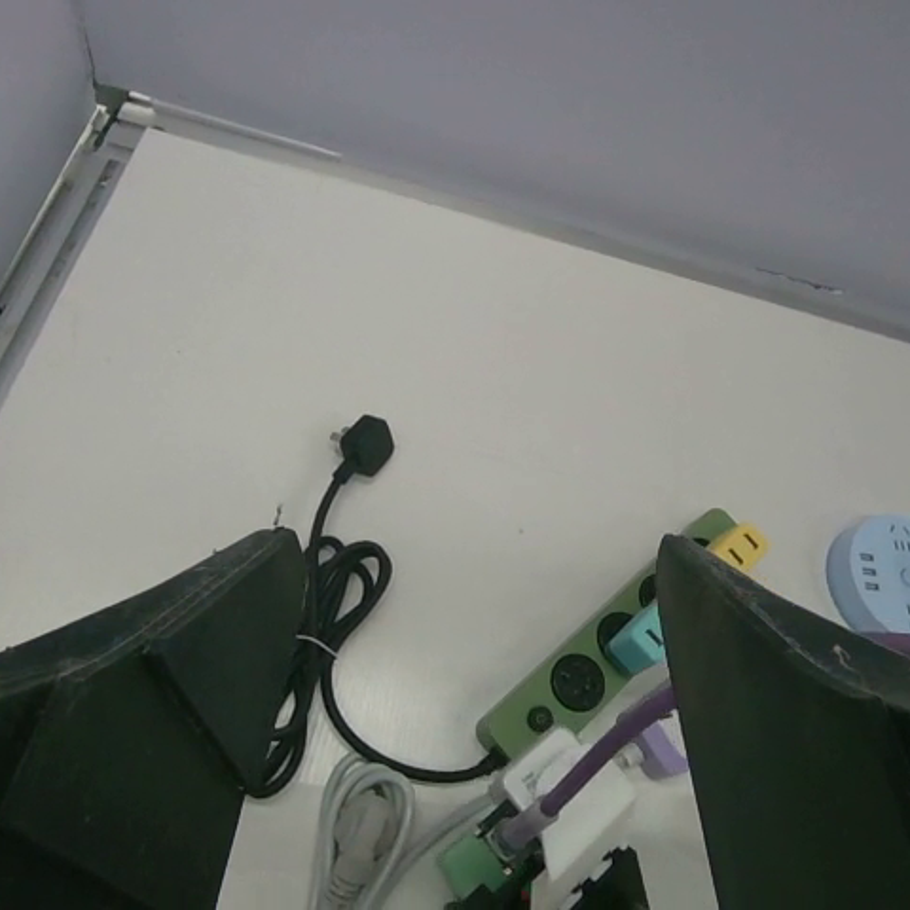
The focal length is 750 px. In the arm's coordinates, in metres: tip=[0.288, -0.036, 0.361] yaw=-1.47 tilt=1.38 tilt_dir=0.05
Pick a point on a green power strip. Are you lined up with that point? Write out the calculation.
Green power strip: pixel (577, 681)
Going straight down, the gripper lands at: (344, 744)
Offset right in the image ≈ 0.142 m
Offset up in the image ≈ 0.042 m
Image right, in the arm's axes = (cos(yaw), sin(yaw)) = (cos(-1.47), sin(-1.47)) = (0.101, -0.995)
Image up, in the arm's axes = (-sin(yaw), cos(yaw)) = (0.995, 0.101)
Move = offset right * image right + offset up * image up = 0.142 * (0.101, -0.995) + 0.042 * (0.995, 0.101) = (0.056, -0.137) m
Target = tip + move = (0.288, -0.036) + (0.056, -0.137) = (0.344, -0.173) m
Distance to move = sqrt(0.056^2 + (-0.137)^2) = 0.148 m
Lined up (within 0.02 m)? 0.148 >= 0.02, so no
